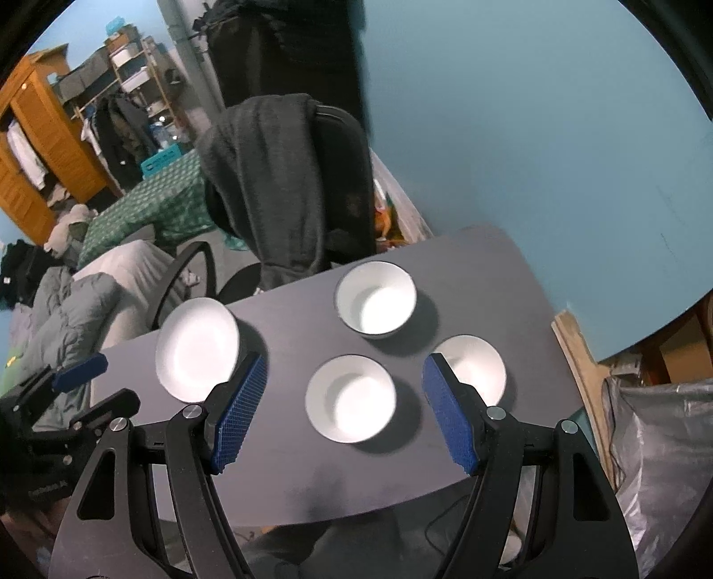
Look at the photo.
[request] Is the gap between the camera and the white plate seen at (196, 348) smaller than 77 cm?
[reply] yes
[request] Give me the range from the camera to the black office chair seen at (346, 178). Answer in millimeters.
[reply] Depth: 446 mm.
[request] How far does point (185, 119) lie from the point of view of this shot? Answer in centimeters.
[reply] Looks like 158.0 cm.
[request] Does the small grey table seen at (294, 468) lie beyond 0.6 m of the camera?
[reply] no
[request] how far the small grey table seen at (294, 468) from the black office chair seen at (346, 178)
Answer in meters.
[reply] Roughly 0.461 m in a straight line.
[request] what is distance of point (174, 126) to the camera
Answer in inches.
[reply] Maybe 56.0 in.
